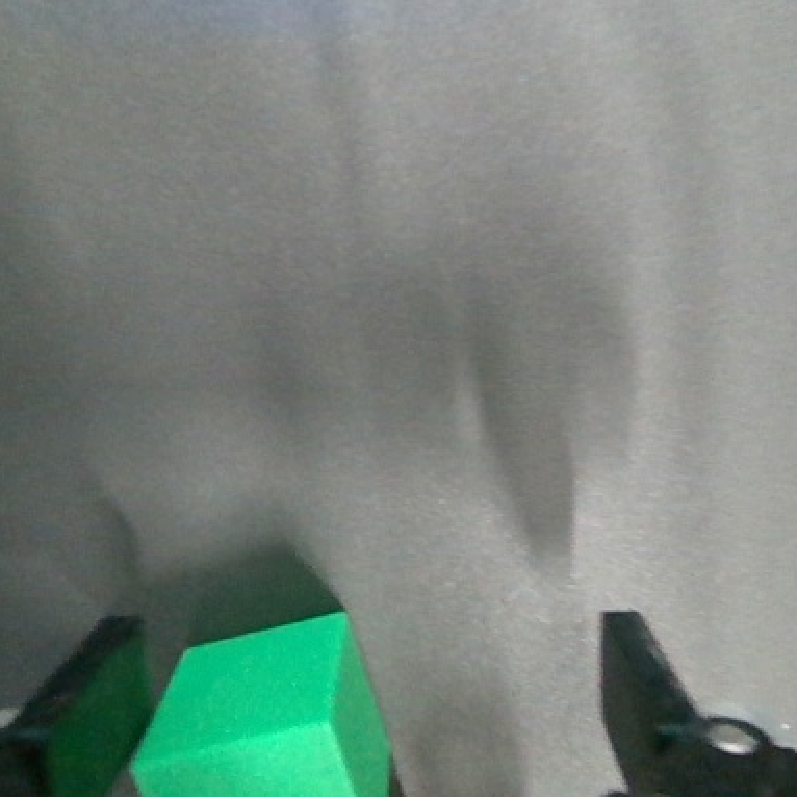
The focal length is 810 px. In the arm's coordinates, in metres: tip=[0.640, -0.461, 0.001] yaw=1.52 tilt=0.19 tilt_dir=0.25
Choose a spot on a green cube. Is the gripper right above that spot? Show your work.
Green cube: pixel (265, 741)
Spot straight below the gripper: (376, 669)
Error right in the image ≈ -0.017 m
Error up in the image ≈ 0.012 m (measured parallel to the ground, though from here the point appears below the landing spot)
Image right, in the arm's axes = (cos(yaw), sin(yaw)) = (cos(1.52), sin(1.52)) = (0.051, 0.999)
Image up, in the arm's axes = (-sin(yaw), cos(yaw)) = (-0.999, 0.051)
Move = error right × image right + error up × image up = -0.017 × (0.051, 0.999) + 0.012 × (-0.999, 0.051) = (-0.013, -0.016) m
Goal = tip + move = (0.640, -0.461) + (-0.013, -0.016) = (0.627, -0.477) m
Distance to move = √((-0.013)² + (-0.016)²) = 0.021 m
Lined up (within 0.02 m)? 0.021 ≥ 0.02, so no
